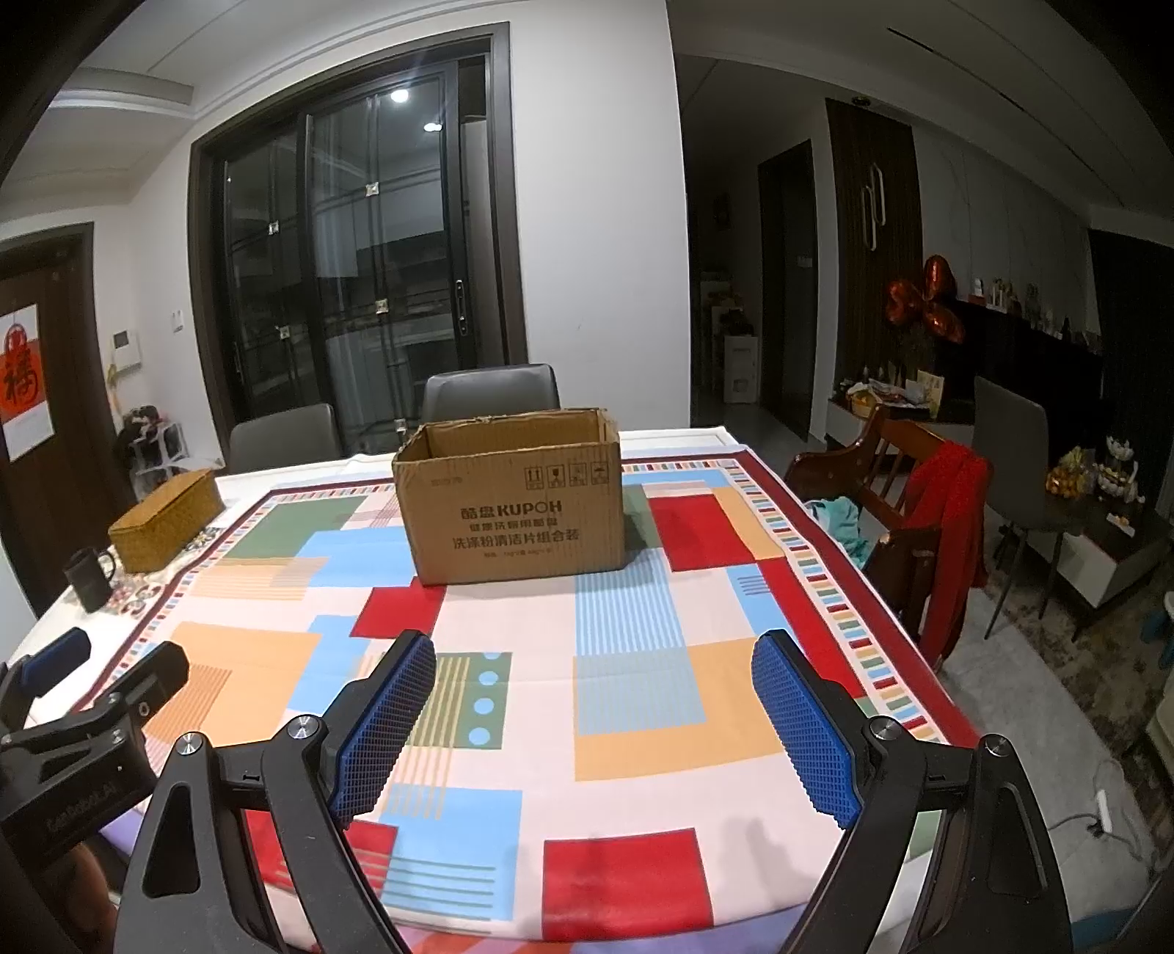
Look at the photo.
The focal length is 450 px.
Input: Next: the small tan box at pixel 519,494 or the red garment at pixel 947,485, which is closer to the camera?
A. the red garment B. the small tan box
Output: B
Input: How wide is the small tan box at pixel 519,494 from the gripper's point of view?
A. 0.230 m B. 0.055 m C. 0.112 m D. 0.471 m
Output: A
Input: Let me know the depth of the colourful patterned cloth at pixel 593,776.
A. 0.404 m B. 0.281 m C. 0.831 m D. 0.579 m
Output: B
